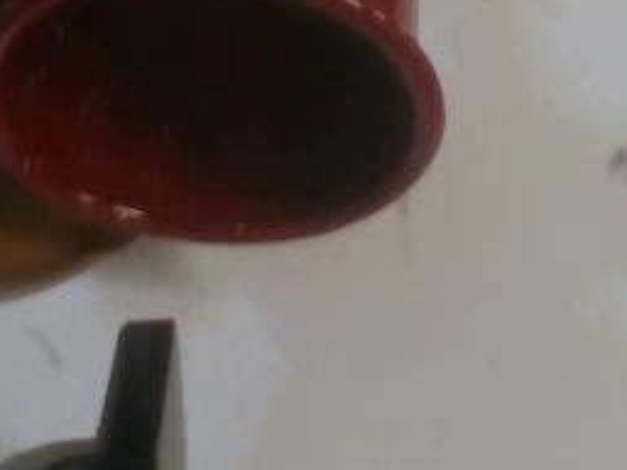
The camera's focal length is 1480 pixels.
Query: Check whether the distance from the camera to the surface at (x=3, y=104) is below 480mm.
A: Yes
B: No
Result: A
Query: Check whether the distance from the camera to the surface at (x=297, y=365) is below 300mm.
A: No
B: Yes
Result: A
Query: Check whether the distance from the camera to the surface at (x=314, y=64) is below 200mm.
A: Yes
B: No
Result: B
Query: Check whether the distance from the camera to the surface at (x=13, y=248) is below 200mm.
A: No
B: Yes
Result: A
